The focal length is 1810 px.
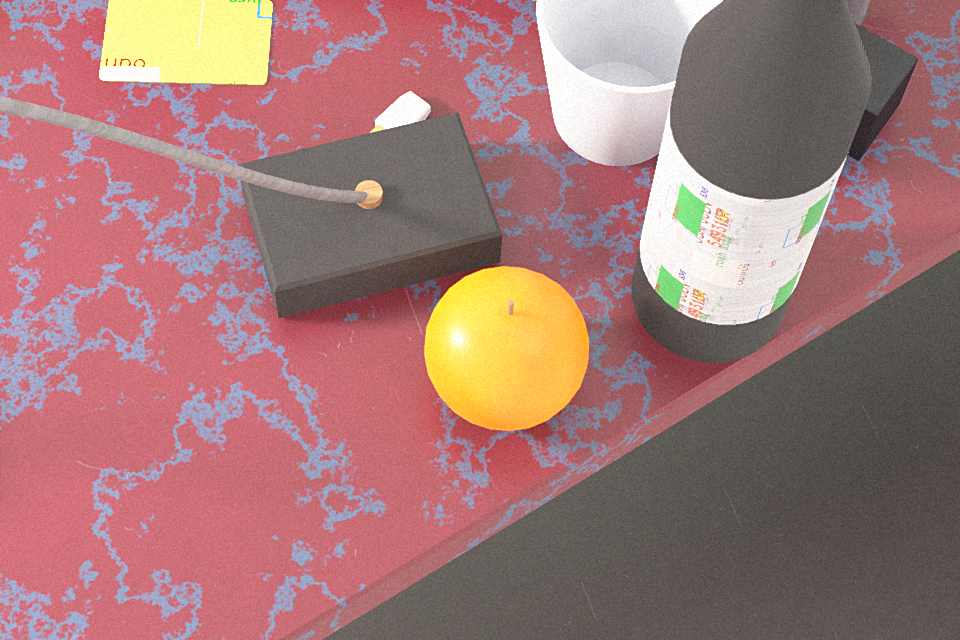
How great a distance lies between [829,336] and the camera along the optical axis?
1.927 metres

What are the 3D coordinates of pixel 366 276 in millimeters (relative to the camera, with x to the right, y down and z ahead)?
(-54, -21, 857)

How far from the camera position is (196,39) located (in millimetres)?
942

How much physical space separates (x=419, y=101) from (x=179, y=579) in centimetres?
27.4

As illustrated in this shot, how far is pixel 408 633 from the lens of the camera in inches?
69.37

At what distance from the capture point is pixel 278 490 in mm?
829

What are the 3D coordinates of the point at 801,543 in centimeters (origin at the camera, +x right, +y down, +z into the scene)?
(32.3, 22.4, 181.8)

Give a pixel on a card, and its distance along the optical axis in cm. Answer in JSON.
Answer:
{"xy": [187, 41], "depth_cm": 94.2}

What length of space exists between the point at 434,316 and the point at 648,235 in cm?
10.4

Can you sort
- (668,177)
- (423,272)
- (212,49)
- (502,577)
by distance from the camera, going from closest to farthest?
(668,177) < (423,272) < (212,49) < (502,577)

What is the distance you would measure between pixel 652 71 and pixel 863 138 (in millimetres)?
114

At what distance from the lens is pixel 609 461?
86.7cm

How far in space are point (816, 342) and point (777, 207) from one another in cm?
121.0

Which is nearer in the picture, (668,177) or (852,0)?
(668,177)

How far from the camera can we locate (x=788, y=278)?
31.87 inches

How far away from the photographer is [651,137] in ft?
2.913

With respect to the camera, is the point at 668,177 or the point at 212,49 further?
the point at 212,49

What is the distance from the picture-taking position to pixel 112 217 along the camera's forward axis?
0.892 meters
